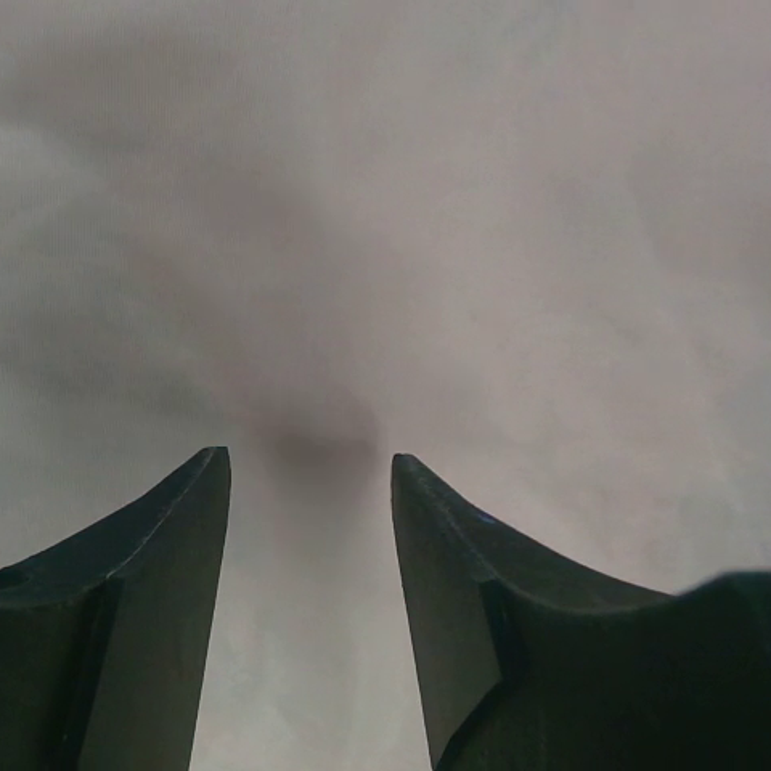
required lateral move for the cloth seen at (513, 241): right
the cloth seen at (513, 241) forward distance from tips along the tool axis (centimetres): 4.2
